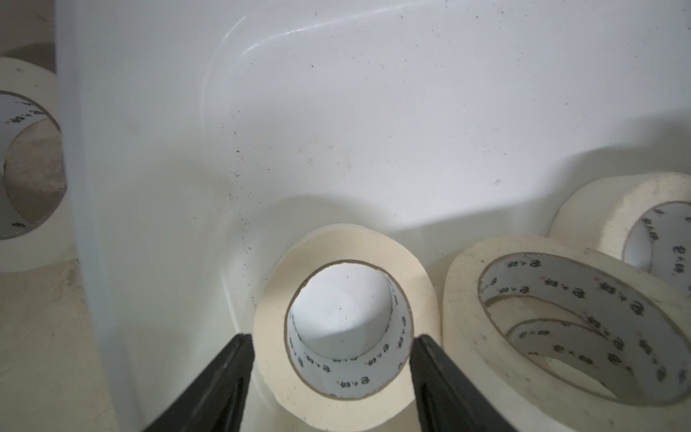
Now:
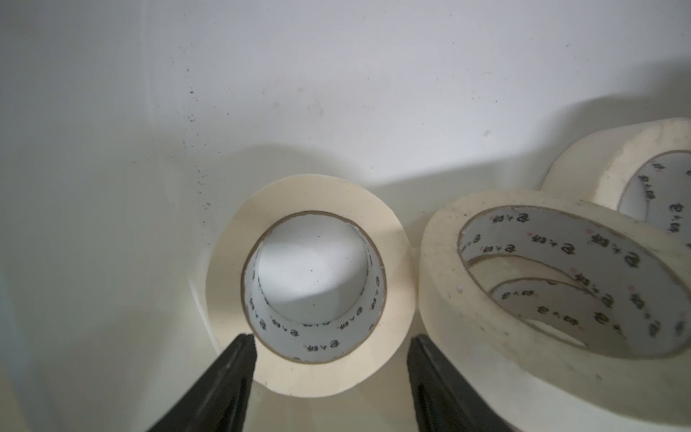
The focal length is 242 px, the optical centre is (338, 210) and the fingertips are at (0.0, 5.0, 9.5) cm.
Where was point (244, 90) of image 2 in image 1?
[283, 149]
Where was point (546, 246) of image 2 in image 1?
[558, 289]
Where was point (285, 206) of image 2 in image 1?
[323, 256]
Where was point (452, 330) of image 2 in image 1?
[478, 372]
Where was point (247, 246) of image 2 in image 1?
[289, 292]
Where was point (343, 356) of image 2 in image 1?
[374, 393]
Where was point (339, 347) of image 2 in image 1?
[370, 384]
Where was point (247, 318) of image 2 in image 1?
[289, 357]
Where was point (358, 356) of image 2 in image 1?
[389, 393]
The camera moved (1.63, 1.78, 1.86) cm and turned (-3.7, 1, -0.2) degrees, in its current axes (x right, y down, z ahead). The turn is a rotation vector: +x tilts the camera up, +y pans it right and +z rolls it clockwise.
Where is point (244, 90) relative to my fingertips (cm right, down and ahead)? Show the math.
In image 1: (283, 149)
Lens distortion: small, but non-square pixels can throw off triangulation
Estimated depth ≈ 15.1 cm
Right of the camera ≈ -5.8 cm
Down from the camera ≈ -7.0 cm
From the fingertips = (right, down, depth) - fingertips = (-5.8, -7.0, 15.1) - (0.0, 5.0, 9.5) = (-5.8, -12.0, 5.6) cm
Between the fingers? no
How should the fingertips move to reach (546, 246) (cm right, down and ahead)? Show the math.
In image 1: (558, 289)
Lens distortion: small, but non-square pixels can throw off triangulation
Estimated depth ≈ 14.1 cm
Right of the camera = (x - centre x) · depth / focal length = (546 - 338) · 14.1 / 242 = 12.1 cm
Down from the camera = (y - centre y) · depth / focal length = (246 - 210) · 14.1 / 242 = 2.1 cm
From the fingertips = (right, down, depth) - fingertips = (12.1, 2.1, 14.1) - (0.0, 5.0, 9.5) = (12.1, -2.9, 4.6) cm
Between the fingers? no
